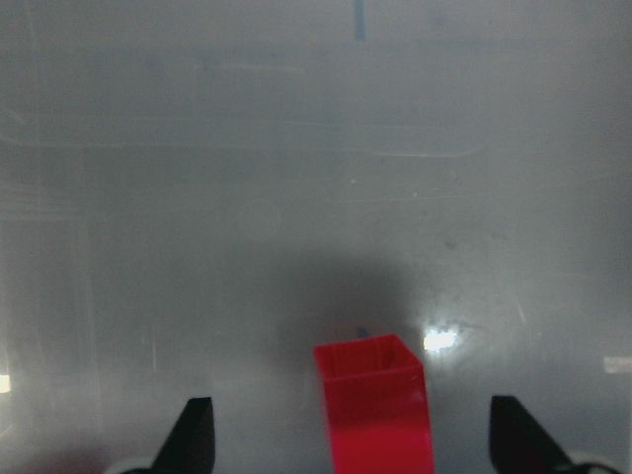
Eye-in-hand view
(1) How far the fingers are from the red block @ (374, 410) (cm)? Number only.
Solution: 2.6
